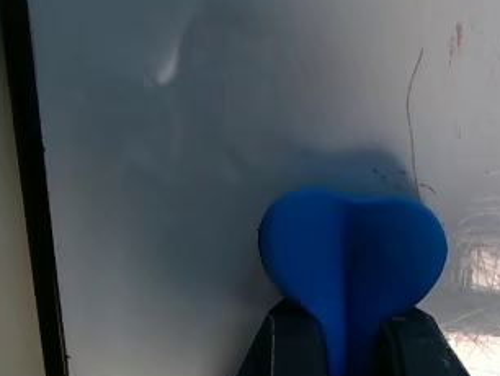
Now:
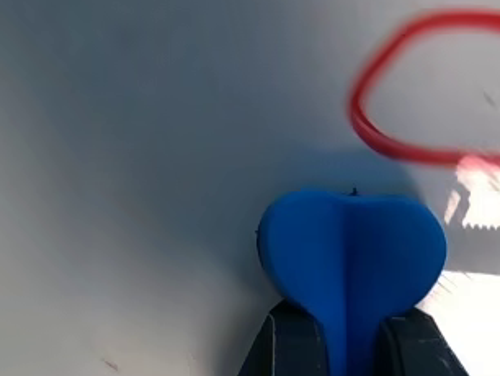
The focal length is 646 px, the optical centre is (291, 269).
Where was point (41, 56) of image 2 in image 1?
hidden
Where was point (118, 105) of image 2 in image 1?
out of view
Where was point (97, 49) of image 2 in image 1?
hidden
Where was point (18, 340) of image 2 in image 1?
out of view
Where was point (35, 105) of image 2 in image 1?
out of view
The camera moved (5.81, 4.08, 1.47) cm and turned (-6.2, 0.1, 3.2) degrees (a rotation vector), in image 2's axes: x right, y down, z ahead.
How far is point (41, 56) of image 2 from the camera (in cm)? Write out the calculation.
In image 1: hidden, so can't triangulate
Estimated depth ≈ 12.4 cm
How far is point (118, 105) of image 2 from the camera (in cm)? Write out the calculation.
In image 1: out of view, so can't triangulate
Estimated depth ≈ 12.8 cm
